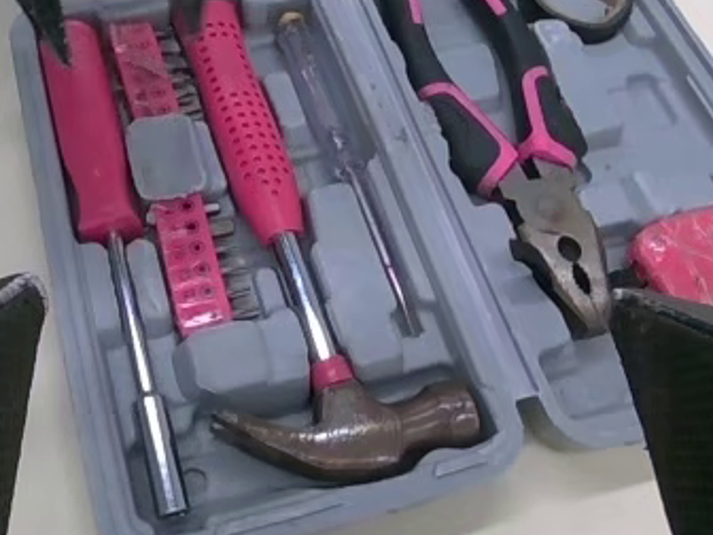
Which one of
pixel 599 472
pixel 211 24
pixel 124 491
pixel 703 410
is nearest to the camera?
pixel 703 410

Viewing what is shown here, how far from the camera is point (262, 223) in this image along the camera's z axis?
0.861ft

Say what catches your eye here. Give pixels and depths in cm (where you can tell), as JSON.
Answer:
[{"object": "pink screwdriver", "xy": [81, 128], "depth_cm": 26.9}, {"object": "bit strip", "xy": [192, 266], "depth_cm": 25.3}, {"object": "hammer", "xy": [281, 247], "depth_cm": 26.1}, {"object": "clear-handled screwdriver", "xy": [329, 136]}, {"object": "case", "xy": [675, 132], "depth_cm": 30.9}]

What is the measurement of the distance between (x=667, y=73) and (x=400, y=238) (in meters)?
0.134

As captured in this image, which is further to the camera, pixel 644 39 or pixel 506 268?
pixel 644 39

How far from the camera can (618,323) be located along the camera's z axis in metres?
0.104

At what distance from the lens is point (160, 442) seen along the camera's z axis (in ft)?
0.749

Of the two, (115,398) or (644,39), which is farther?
(644,39)

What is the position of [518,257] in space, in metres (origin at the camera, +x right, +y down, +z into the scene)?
(0.051, -0.003, 0.271)

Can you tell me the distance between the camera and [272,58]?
0.303m

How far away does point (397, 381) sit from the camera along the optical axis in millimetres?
250

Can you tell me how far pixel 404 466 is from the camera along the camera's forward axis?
23.5 cm

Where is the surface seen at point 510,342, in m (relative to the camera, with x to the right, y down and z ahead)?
(0.046, 0.023, 0.257)

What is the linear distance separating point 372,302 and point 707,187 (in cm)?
12.9

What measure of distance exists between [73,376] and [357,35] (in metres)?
0.159

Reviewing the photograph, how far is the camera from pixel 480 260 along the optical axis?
10.57 inches

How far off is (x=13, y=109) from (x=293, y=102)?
103 mm

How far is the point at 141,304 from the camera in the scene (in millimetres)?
247
